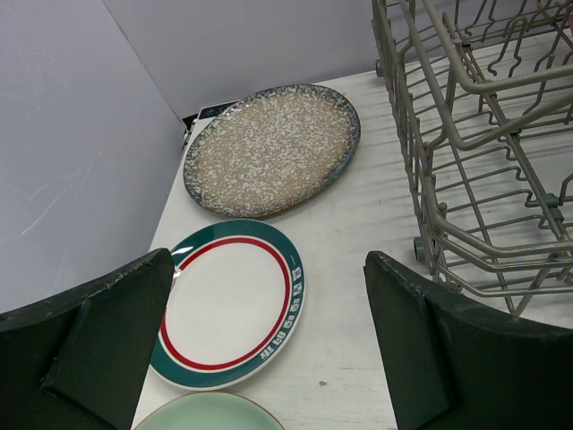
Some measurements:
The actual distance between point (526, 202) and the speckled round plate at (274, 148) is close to 328 millimetres.
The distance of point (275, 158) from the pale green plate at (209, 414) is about 339 millimetres.
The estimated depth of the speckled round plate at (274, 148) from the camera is 532 millimetres.
